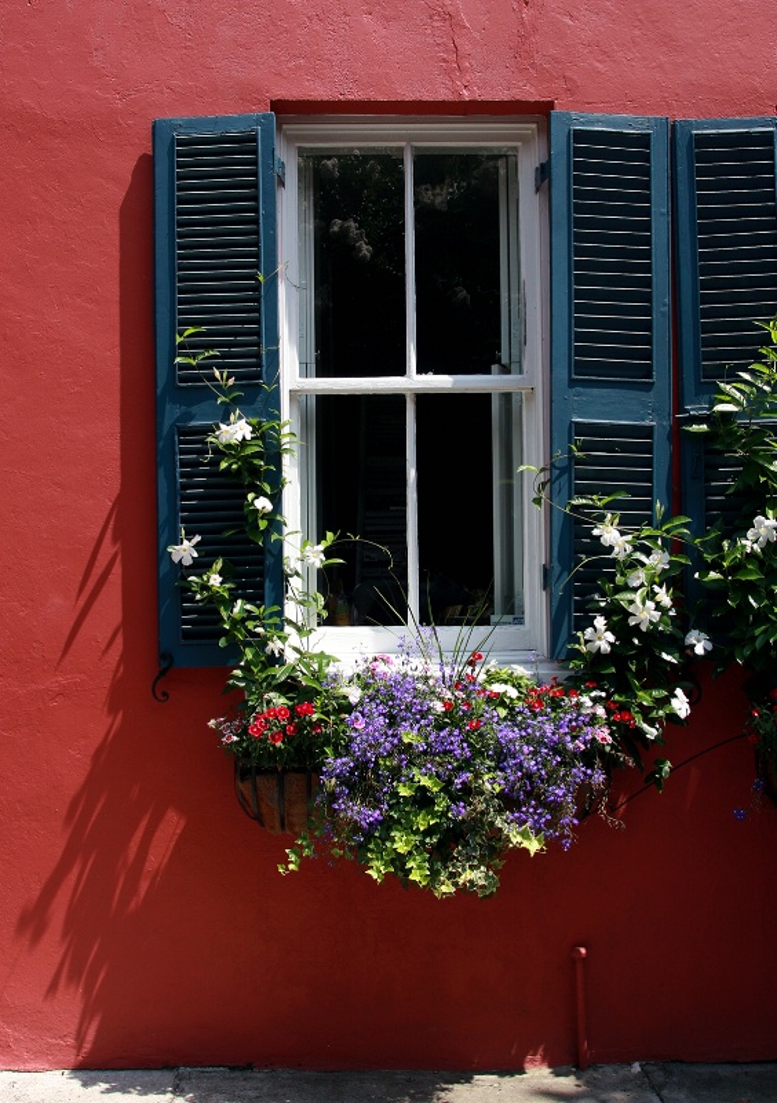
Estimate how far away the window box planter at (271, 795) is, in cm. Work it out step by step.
Opposite edges: (235, 792), (317, 792)
Physical size ≈ 24.7 cm
Size in the image = 317 - 235 = 82 px
Focal length ≈ 1230 px
Distance from the camera = focal length · physical size / size in the image = 1230 · 24.7 / 82 = 370.5 cm
